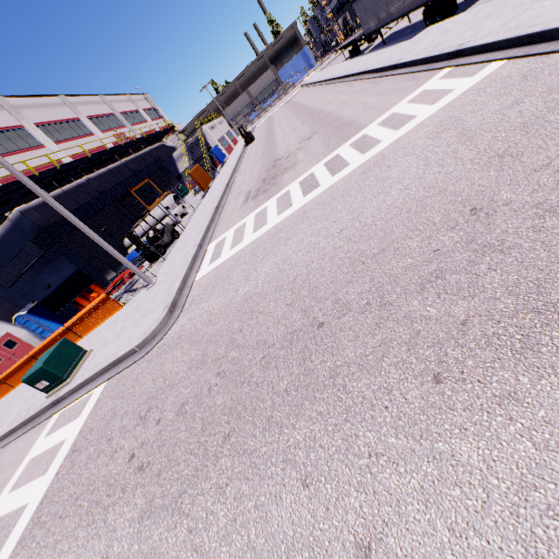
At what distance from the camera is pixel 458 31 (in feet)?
33.3

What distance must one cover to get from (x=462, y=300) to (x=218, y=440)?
3707 millimetres

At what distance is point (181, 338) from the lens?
23.8ft

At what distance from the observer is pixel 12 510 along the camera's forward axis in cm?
645

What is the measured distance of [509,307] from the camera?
283cm

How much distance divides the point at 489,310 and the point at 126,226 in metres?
29.5

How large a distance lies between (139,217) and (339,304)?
29.5 metres

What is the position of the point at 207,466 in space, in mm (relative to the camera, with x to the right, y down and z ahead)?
(-981, 2552, 3807)

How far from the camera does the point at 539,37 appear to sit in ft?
20.2

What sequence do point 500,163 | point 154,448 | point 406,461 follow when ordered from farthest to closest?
point 154,448 > point 500,163 > point 406,461

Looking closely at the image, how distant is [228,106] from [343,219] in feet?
294

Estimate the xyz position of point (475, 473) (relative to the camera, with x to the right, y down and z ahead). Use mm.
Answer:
(1505, 1491, 2145)

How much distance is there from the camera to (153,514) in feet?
12.5

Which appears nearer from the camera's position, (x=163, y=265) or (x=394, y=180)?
(x=394, y=180)

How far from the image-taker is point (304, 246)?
654cm

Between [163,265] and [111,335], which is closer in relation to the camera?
[111,335]

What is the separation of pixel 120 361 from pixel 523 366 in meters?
9.46

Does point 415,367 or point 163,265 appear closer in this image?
point 415,367

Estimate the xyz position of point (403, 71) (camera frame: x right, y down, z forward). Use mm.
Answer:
(5306, -8944, 12000)

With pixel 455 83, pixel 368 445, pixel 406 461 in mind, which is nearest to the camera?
pixel 406 461

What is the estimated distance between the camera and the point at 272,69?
226 feet

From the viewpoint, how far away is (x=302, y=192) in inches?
368

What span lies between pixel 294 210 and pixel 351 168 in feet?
6.63
